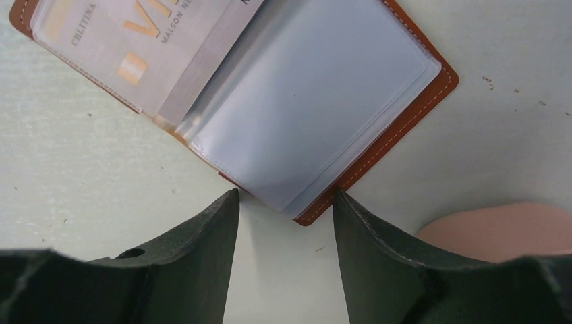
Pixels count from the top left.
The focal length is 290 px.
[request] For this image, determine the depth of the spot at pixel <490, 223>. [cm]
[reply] 14.0
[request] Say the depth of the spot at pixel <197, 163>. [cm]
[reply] 14.5
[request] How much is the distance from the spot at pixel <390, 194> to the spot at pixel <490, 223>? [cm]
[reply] 4.8
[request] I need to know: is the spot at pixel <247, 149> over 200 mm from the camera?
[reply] No.
